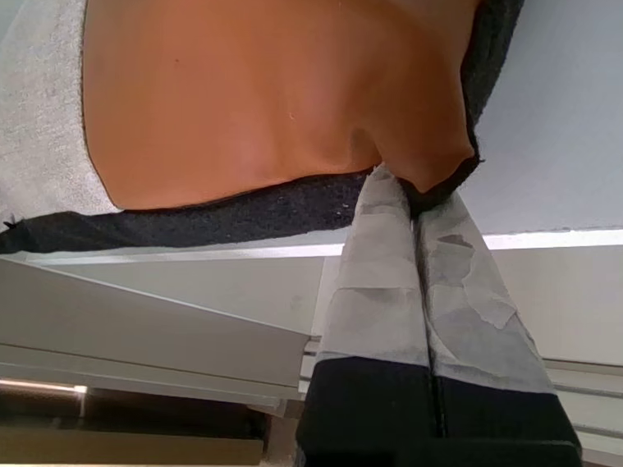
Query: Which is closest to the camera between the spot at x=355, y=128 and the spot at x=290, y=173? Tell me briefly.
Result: It's the spot at x=355, y=128.
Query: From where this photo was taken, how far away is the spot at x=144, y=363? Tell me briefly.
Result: The depth is 0.713 m.
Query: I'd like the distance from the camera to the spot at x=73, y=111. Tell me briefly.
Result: About 0.267 m from the camera.
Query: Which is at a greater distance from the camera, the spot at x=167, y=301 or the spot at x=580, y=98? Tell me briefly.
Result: It would be the spot at x=167, y=301.
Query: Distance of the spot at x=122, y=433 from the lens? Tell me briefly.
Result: The spot at x=122, y=433 sits about 0.839 m away.
